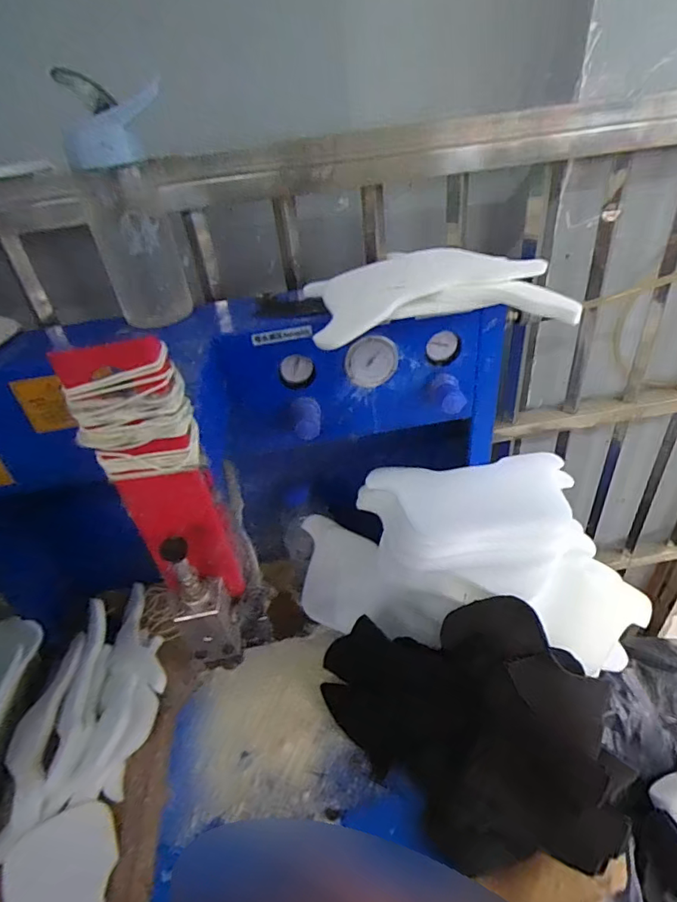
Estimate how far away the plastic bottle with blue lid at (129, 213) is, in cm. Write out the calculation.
Edge pixels: (88, 77), (141, 329)
Real size ≈ 25.8 cm
Apparent size = √((141 − 88)² + (329 − 77)²) = 258 px
Focal length ≈ 460 px
Depth = focal length × real size ÷ apparent size = 460 × 25.8 ÷ 258 = 46.0 cm
